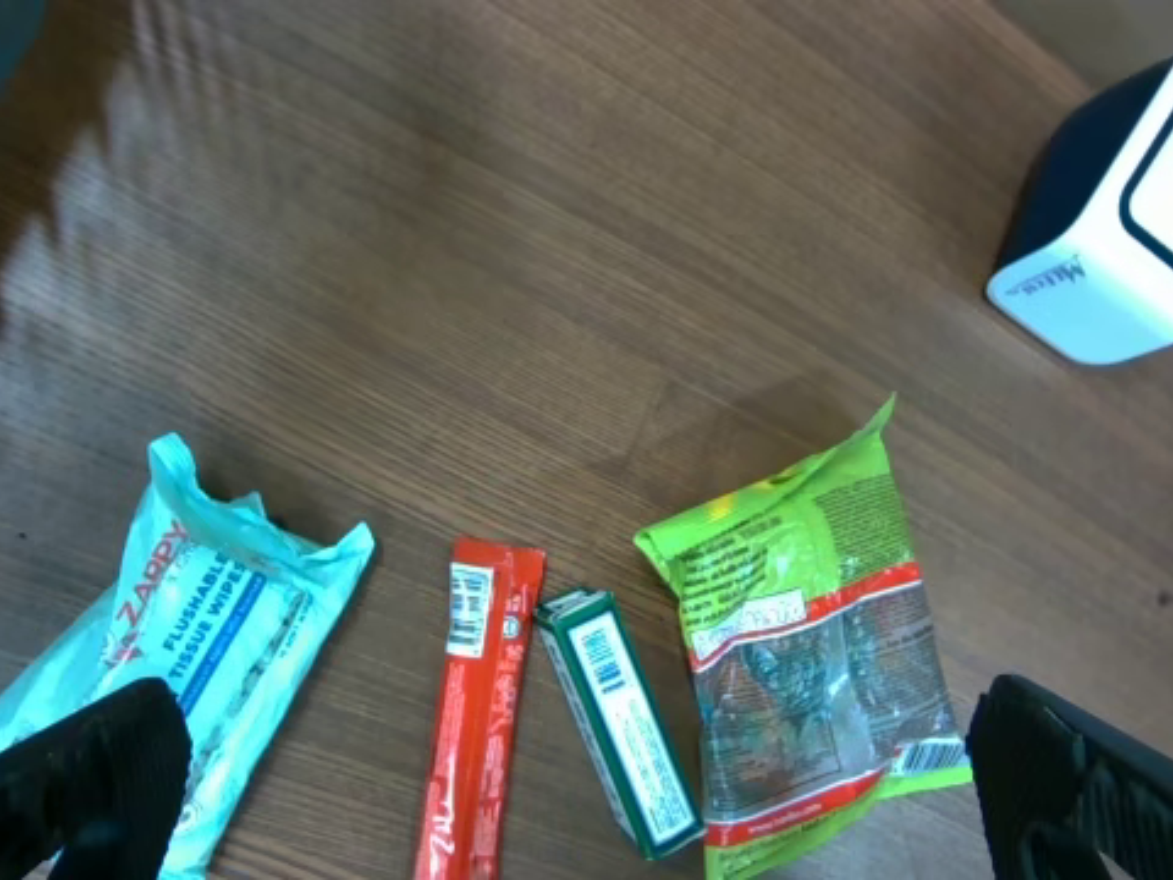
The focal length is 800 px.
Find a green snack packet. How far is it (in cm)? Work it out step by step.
Position in the image: (785, 563)
Endpoints: (766, 479), (840, 828)
Apparent size = √((840 - 766)² + (828 - 479)²) = 357 px
Actual size ≈ 14.2 cm
Distance = focal length × actual size / apparent size = 800 × 14.2 / 357 = 31.8 cm
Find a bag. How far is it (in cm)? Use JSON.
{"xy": [221, 607], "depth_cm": 24.2}
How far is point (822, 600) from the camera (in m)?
0.307
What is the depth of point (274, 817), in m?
0.270
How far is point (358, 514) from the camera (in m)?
0.290
